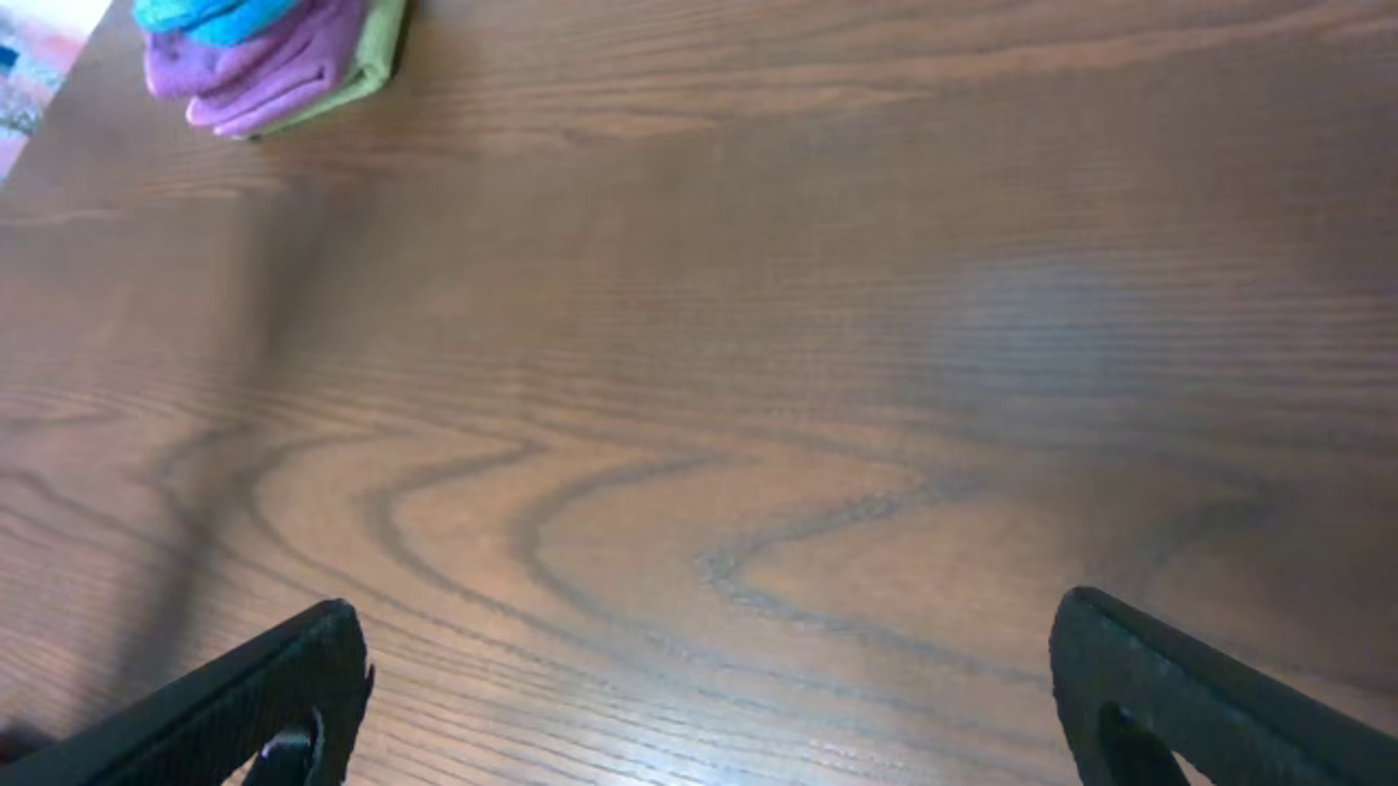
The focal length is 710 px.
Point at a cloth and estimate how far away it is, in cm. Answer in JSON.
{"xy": [191, 66], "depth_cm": 49.3}
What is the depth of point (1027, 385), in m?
0.258
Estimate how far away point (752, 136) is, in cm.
35.4
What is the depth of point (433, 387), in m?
0.378
